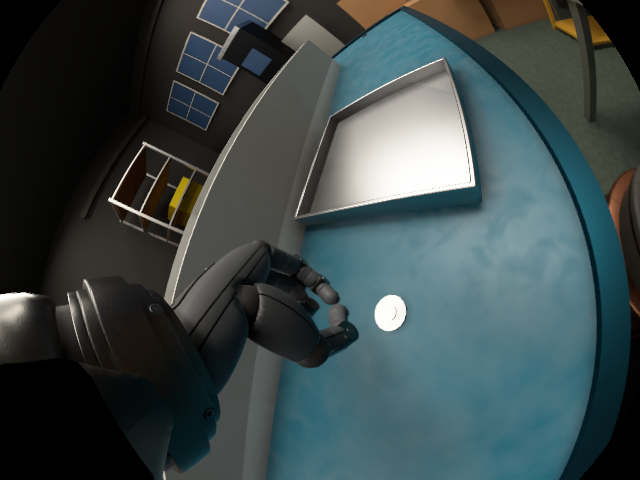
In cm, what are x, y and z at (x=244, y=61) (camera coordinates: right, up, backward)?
(-111.7, 264.0, -222.3)

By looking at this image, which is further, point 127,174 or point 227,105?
point 227,105

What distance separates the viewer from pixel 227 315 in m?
0.063

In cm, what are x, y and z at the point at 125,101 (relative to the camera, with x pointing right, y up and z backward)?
(-509.5, 362.8, -300.7)

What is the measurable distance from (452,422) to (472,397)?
2.7 centimetres

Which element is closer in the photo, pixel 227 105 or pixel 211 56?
pixel 211 56

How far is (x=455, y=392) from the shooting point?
11.4cm

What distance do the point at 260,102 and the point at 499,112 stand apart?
412 millimetres

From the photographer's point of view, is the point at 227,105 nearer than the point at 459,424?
No

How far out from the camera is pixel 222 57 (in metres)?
2.126

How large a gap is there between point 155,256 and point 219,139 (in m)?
3.446

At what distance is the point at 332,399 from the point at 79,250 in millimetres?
5870

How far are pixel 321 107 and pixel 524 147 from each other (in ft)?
1.622

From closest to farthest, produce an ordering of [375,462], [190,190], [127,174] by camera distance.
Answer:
[375,462], [127,174], [190,190]

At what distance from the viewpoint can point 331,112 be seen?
0.502 metres

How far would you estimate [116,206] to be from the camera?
2527 millimetres

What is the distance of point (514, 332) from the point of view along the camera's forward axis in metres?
0.100

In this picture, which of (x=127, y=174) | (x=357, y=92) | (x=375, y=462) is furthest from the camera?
(x=127, y=174)

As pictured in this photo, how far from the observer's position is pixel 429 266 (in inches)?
7.12

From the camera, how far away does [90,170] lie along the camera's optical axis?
2.804 m

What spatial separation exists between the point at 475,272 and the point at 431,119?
0.677 ft

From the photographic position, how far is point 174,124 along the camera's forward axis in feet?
14.085

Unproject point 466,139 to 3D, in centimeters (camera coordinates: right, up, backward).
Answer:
(14.1, 9.7, -15.5)
